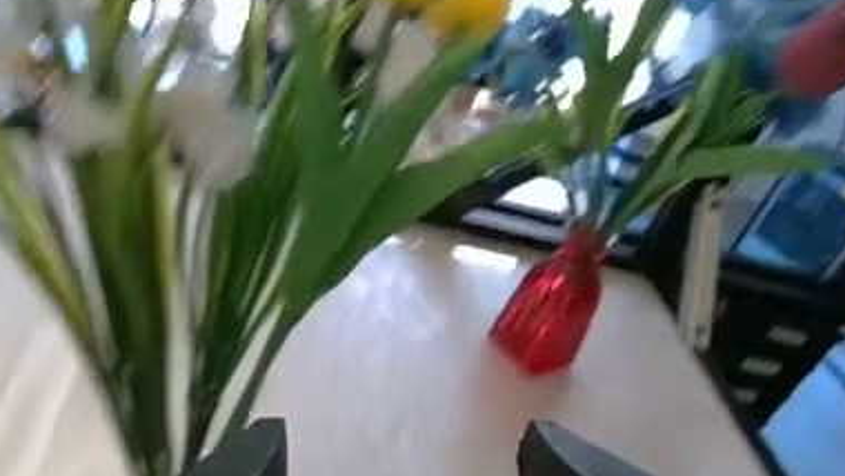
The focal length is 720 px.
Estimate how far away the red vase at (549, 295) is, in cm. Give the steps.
Physical span ≈ 6.0 cm
Opposite edges: (523, 277), (589, 322)
Span in pixels = sqrt((589 - 523)^2 + (322 - 277)^2) = 80 px
Depth = focal length * physical span / span in pixels = 720 * 6.0 / 80 = 54.0 cm
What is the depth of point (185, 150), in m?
0.175
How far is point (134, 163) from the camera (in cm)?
17.4
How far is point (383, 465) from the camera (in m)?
0.448
